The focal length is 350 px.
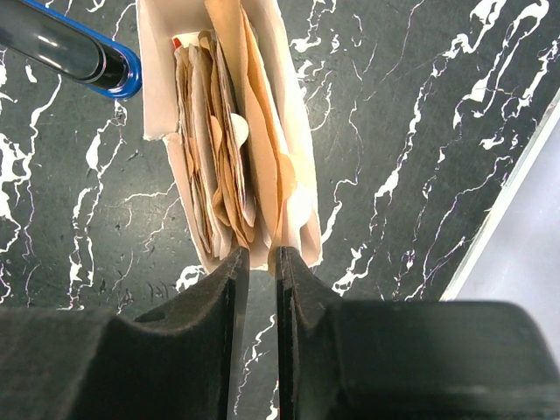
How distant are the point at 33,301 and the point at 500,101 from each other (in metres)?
0.435

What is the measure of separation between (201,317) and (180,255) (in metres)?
0.233

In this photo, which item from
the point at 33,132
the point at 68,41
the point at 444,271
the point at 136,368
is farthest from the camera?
the point at 444,271

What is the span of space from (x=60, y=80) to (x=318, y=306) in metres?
0.257

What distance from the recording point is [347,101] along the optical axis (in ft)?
0.913

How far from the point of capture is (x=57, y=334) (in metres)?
0.032

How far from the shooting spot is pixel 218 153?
0.149 meters

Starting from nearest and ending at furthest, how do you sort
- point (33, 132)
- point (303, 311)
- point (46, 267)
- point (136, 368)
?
point (136, 368), point (303, 311), point (33, 132), point (46, 267)

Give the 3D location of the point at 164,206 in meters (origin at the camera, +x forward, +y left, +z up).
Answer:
(0.278, 0.094, 0.005)

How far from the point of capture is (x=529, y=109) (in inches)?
12.07

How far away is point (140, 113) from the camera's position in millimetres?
256

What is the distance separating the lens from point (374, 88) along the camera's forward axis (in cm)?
27.9

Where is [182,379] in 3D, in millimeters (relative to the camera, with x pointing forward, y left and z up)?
(56, 16, -27)

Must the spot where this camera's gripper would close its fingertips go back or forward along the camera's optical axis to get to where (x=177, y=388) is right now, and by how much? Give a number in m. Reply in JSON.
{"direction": "back", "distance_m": 0.095}

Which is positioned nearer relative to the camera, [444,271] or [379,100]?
[379,100]

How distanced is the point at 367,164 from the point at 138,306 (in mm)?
234

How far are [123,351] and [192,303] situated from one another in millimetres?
48

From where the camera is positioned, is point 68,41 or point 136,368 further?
point 68,41

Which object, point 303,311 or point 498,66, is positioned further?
point 498,66

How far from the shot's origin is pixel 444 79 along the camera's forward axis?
0.286 metres

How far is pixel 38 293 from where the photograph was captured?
0.281 metres

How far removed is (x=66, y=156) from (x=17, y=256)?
0.092 meters

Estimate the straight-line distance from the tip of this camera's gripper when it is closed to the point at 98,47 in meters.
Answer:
0.149

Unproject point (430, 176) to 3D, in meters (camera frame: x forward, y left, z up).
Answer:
(0.309, -0.136, 0.033)

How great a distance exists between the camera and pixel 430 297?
349 mm

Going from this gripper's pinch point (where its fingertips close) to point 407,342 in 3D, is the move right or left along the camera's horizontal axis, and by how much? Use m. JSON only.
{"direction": "right", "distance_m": 0.020}

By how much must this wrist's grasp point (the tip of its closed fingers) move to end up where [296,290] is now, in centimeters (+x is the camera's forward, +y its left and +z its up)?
(-5.7, -1.2, -0.4)
